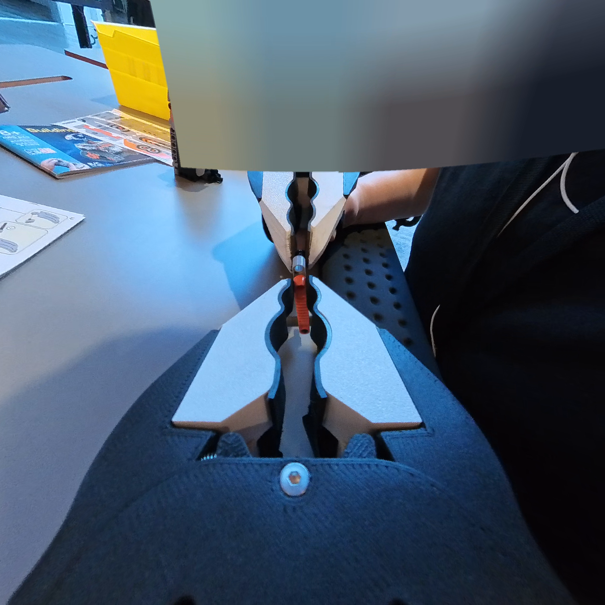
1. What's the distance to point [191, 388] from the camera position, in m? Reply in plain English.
Looks like 0.073 meters.
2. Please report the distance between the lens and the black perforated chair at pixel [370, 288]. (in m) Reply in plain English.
Close to 0.257 meters.
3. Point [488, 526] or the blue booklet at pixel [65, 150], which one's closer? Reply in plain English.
Point [488, 526] is nearer the lens.
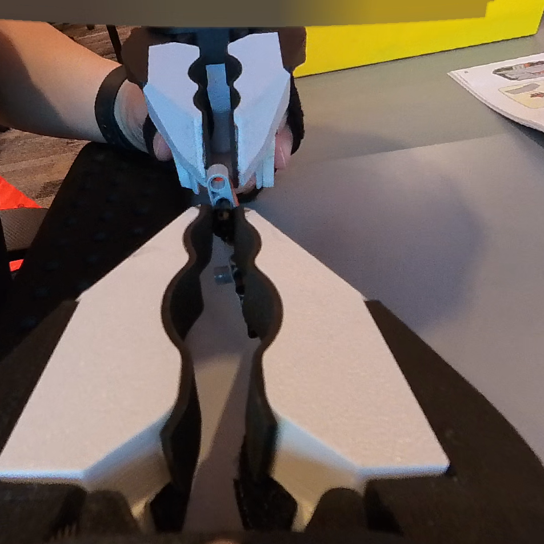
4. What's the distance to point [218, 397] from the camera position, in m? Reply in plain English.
Looks like 0.202 meters.
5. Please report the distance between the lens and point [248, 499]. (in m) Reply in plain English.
Close to 0.169 meters.
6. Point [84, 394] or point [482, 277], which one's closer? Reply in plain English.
Point [84, 394] is nearer the lens.
